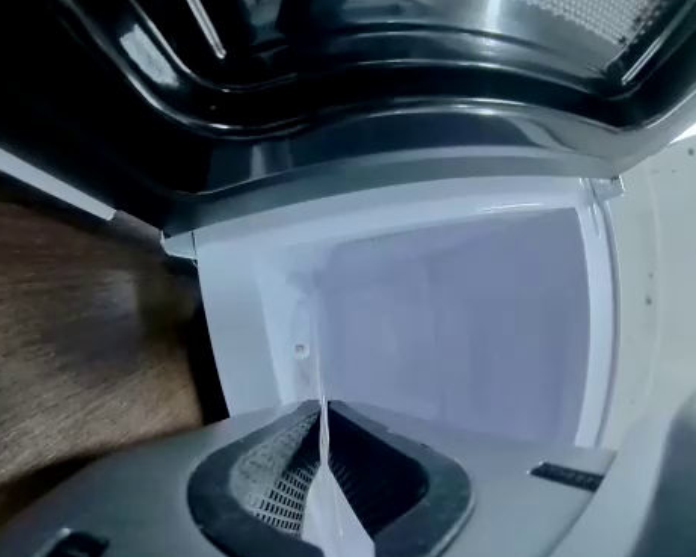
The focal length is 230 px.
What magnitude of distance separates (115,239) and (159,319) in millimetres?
40

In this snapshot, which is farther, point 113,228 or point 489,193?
point 489,193

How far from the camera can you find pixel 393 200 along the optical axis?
0.092m

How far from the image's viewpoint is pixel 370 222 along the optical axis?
0.329 ft

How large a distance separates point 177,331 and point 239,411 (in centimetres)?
5.1

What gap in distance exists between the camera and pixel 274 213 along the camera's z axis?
3.47 inches

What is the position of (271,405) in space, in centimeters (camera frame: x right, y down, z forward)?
(-3.5, 6.0, 9.4)

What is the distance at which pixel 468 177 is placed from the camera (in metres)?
0.085

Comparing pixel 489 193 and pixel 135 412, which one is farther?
pixel 489 193

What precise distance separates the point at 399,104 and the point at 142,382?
12.8 cm

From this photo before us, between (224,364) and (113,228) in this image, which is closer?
(113,228)

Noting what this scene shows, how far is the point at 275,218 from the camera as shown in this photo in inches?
3.52

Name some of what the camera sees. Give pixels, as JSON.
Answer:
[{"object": "glass plate", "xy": [335, 542]}]

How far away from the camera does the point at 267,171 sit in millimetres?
61

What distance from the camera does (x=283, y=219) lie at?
0.091 meters

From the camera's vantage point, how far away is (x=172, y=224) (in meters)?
0.073

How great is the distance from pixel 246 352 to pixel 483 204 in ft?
0.460

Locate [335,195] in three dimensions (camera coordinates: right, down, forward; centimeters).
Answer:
(-0.4, -3.1, 8.3)
